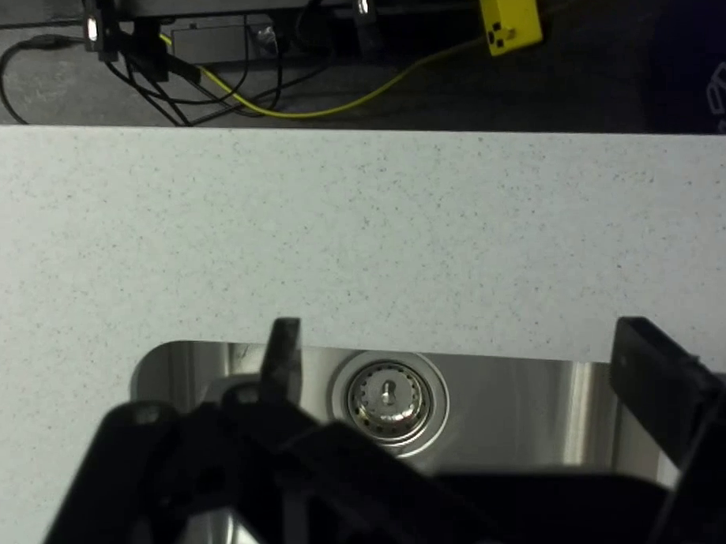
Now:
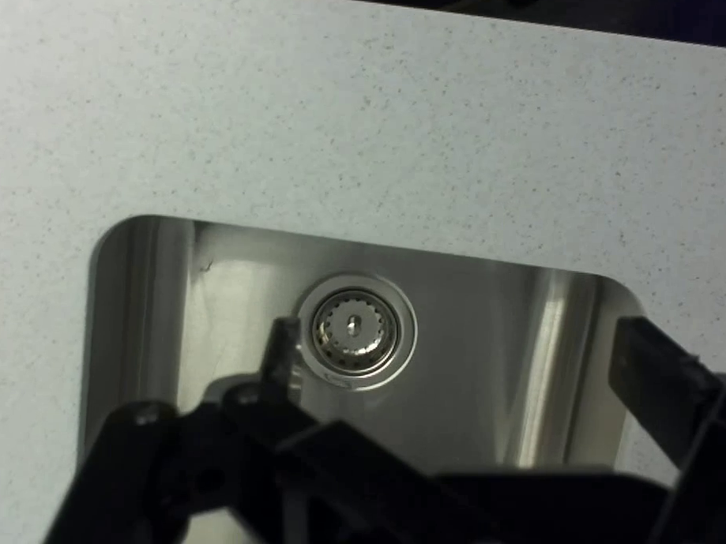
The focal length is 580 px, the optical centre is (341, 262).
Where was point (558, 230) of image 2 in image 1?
[565, 324]
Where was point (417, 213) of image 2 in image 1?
[425, 320]
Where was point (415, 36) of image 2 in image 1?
[406, 157]
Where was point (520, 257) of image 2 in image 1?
[530, 353]
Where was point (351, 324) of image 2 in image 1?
[386, 393]
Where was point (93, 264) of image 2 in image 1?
[133, 387]
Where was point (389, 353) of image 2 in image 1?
[425, 418]
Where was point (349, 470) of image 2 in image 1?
on the gripper
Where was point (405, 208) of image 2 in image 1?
[413, 316]
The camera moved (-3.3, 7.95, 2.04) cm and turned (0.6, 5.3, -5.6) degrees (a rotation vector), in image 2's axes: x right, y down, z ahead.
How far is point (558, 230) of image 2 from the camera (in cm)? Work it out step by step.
Match in image 1: (565, 324)
Lens distortion: small
Without the rotation = (565, 324) rotated by (-0.6, -5.3, 5.6) degrees = (499, 347)
Parallax in y = 347 − 230 = 117 px
Pixels from centre = 347 − 262 = 85 px
Depth = (focal length × move down − pixels from centre × move ahead) / parallax = (580 × 7.95 − 85 × 2.04) / 117 = (4611 − 173.4) / 117 = 4437.6 / 117 = 37.9 cm
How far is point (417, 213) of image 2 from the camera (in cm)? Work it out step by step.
Match in image 1: (425, 320)
Lens distortion: small
Without the rotation = (425, 320) rotated by (-0.6, -5.3, 5.6) degrees = (365, 331)
Parallax in y = 331 − 213 = 118 px
Pixels from centre = 331 − 262 = 69 px
Depth = (focal length × move down − pixels from centre × move ahead) / parallax = (580 × 7.95 − 69 × 2.04) / 118 = (4611 − 140.76) / 118 = 4470.24 / 118 = 37.9 cm
